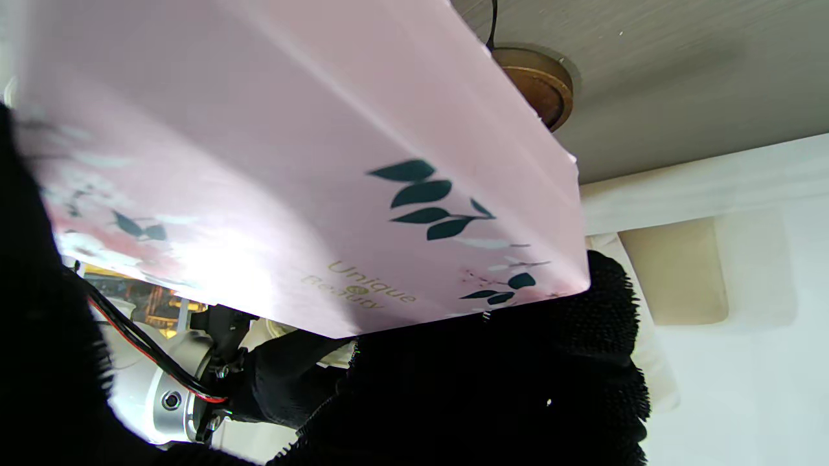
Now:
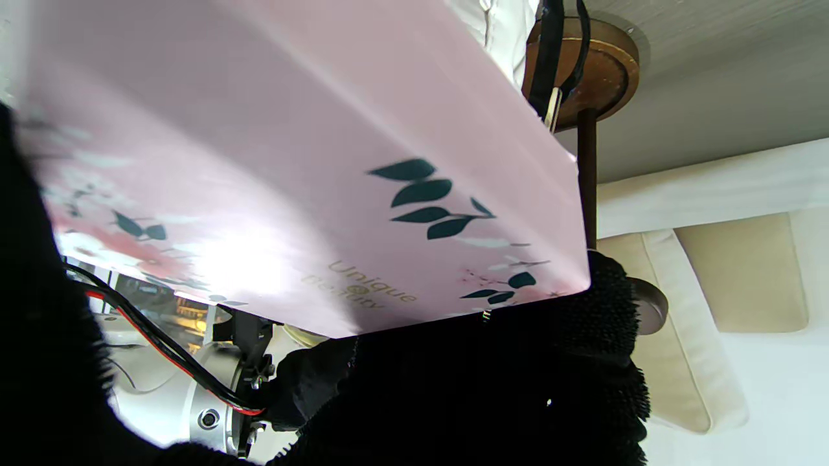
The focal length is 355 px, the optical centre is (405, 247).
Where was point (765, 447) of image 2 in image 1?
[694, 427]
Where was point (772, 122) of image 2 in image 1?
[694, 137]
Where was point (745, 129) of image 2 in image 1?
[673, 144]
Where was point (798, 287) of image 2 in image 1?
[720, 283]
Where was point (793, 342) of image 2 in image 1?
[716, 332]
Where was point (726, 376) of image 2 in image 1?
[661, 364]
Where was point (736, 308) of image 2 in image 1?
[670, 303]
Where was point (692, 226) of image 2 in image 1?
[633, 230]
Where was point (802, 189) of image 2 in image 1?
[723, 197]
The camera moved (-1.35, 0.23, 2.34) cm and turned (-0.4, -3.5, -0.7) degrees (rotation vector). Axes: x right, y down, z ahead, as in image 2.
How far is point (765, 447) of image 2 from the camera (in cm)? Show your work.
In image 1: (694, 427)
Lens distortion: too large to triangulate
Depth by eye ~ 30.2 cm
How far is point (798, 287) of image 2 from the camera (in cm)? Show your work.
In image 1: (720, 283)
Lens distortion: too large to triangulate
Depth by eye ~ 31.4 cm
